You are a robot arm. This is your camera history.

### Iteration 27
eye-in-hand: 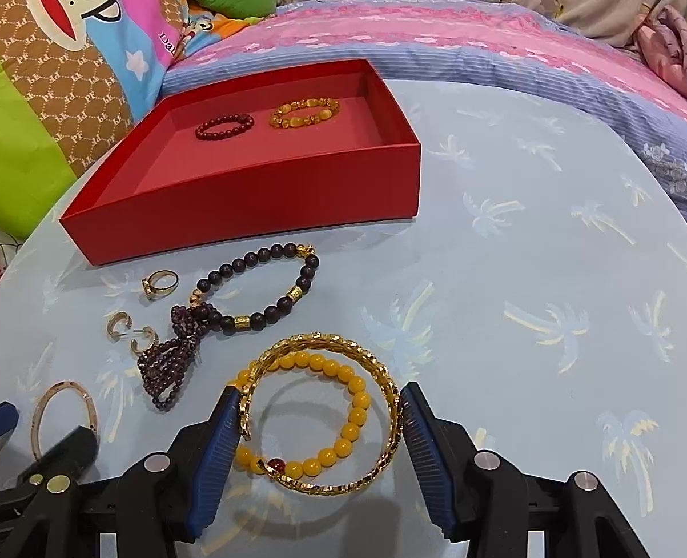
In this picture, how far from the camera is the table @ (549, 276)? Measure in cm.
Around 17.9 cm.
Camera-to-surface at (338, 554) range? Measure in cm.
Around 10.3 cm.

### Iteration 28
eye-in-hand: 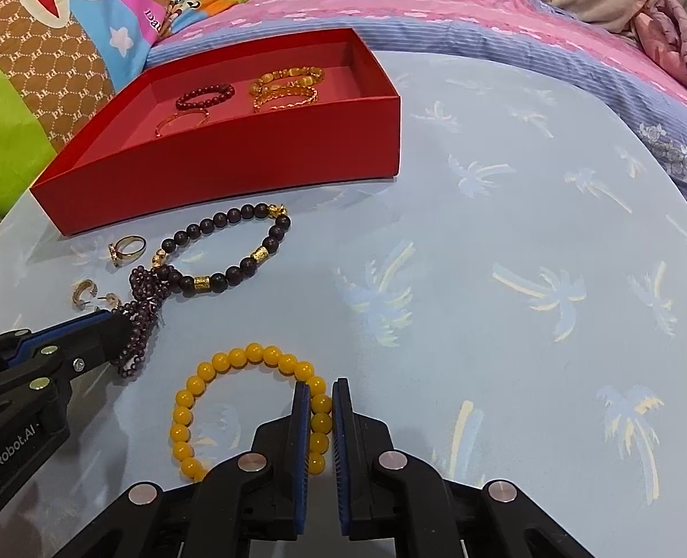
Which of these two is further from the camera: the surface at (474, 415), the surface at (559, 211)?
The surface at (559, 211).
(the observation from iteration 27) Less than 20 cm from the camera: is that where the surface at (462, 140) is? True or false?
False.

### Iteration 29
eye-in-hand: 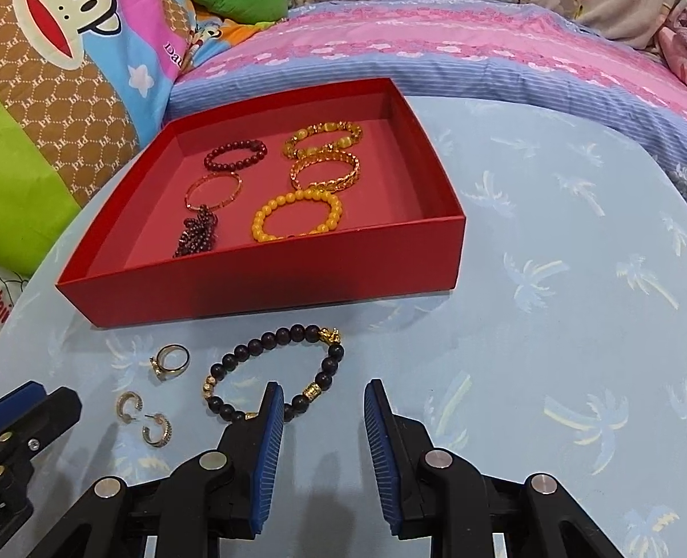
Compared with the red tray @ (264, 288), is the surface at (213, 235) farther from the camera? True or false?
True.
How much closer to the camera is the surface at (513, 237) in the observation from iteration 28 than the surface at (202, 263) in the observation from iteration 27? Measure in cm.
4.2 cm.
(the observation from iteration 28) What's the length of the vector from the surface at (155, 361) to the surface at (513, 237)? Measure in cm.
Around 18.3 cm.
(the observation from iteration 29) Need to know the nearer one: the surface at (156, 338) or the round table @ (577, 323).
The round table @ (577, 323).
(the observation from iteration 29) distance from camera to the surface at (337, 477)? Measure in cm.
Around 13.4 cm.
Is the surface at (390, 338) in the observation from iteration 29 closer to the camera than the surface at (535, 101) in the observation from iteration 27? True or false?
True.
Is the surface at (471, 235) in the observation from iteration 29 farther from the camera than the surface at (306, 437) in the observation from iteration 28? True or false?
True.
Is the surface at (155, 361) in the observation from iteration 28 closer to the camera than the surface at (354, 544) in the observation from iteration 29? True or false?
False.
